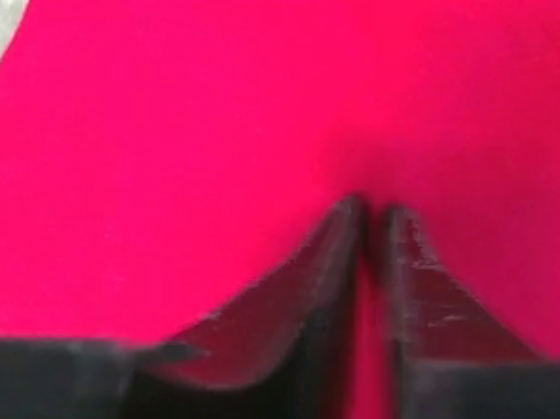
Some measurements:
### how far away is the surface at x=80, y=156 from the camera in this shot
17.0 cm.

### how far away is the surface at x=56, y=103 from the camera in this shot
17.0 cm.

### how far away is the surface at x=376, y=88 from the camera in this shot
16.0 cm.

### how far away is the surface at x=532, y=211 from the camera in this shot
15.8 cm.

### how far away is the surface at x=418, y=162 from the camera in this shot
16.0 cm.

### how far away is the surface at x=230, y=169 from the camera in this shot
16.7 cm.

